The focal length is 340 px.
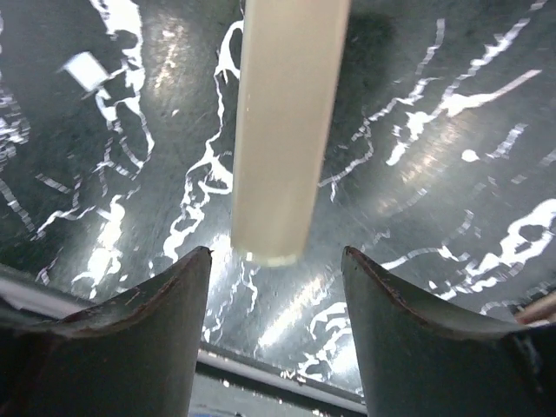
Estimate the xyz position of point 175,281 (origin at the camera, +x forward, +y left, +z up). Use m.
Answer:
(0.101, 0.031, -0.021)

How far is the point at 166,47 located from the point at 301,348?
0.671 ft

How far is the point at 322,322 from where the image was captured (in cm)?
22.4

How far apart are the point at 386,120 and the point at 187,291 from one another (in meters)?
0.10

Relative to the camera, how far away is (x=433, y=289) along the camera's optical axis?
0.664 feet

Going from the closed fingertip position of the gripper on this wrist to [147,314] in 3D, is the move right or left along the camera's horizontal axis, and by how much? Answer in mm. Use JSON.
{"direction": "left", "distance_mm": 29}

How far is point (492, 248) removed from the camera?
18.2 centimetres

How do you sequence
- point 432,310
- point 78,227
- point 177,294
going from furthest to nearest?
point 78,227 > point 177,294 > point 432,310

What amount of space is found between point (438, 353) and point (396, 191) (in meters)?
0.11

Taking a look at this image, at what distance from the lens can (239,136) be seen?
10.4cm

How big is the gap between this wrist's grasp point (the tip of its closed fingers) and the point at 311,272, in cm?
5.5

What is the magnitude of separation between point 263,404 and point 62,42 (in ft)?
0.95

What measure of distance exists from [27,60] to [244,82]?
0.10 m

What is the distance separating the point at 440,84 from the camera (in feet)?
0.44

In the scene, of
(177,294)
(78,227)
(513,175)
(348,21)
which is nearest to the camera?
(177,294)

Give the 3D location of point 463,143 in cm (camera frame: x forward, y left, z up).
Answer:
(14.9, -8.0, 3.0)

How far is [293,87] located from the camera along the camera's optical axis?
0.312ft

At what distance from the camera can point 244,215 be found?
0.373 ft

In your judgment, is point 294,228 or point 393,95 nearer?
point 294,228

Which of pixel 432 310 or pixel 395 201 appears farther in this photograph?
pixel 395 201

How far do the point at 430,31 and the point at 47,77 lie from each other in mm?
154

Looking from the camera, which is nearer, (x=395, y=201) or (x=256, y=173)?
(x=256, y=173)

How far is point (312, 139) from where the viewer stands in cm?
10.1

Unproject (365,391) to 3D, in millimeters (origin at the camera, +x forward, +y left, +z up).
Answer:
(111, -28, -59)

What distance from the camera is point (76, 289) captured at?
216 mm

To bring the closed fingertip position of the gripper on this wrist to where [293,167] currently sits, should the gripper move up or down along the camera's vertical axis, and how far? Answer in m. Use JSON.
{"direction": "up", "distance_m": 0.033}

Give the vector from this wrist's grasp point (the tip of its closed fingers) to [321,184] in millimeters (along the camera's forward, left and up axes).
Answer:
(15, -21, 33)
